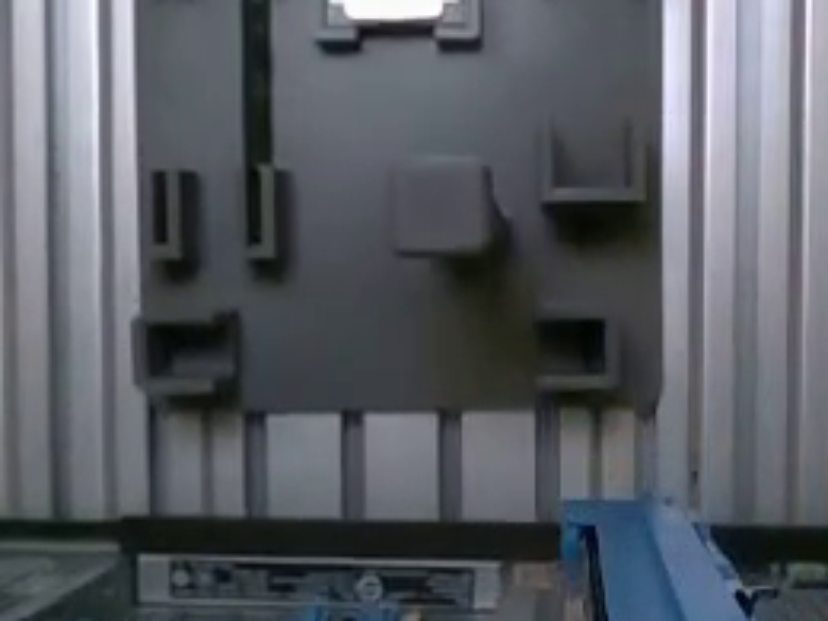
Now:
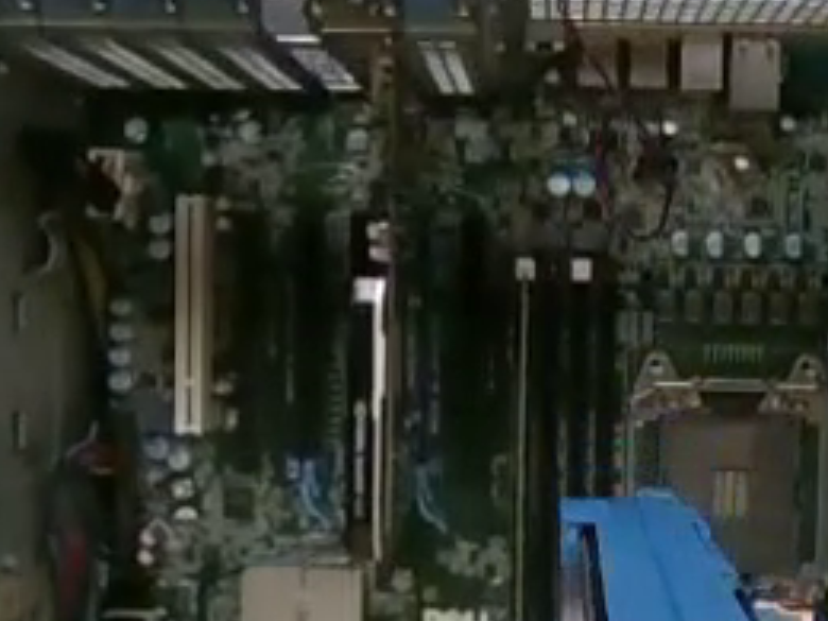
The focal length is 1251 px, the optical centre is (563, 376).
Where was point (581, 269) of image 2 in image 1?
out of view
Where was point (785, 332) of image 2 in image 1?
out of view
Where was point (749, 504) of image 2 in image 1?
out of view
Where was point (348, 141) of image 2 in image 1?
out of view
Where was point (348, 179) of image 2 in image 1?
out of view
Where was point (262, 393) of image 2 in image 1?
out of view
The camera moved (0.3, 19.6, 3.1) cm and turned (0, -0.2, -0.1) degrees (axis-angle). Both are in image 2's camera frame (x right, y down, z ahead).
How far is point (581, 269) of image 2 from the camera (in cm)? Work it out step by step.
In image 1: out of view, so can't triangulate
Estimated depth ≈ 44.3 cm
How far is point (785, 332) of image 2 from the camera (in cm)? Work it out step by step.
In image 1: out of view, so can't triangulate
Estimated depth ≈ 46.3 cm
